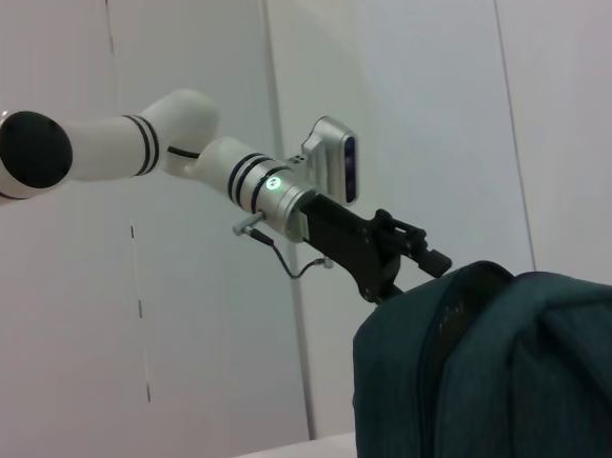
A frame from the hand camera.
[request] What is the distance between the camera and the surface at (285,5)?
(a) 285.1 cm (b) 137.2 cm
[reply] (b)
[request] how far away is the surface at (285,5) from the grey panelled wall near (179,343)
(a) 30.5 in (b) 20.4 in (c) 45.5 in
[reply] (a)
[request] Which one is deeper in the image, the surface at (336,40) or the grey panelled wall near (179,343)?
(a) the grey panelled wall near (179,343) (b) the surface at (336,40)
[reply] (a)
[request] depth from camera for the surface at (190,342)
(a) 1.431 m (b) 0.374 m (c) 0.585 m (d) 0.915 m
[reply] (a)
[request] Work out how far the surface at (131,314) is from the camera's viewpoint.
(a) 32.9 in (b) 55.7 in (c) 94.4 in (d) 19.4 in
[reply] (b)
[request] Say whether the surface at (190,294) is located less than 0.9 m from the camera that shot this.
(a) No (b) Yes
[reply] (a)
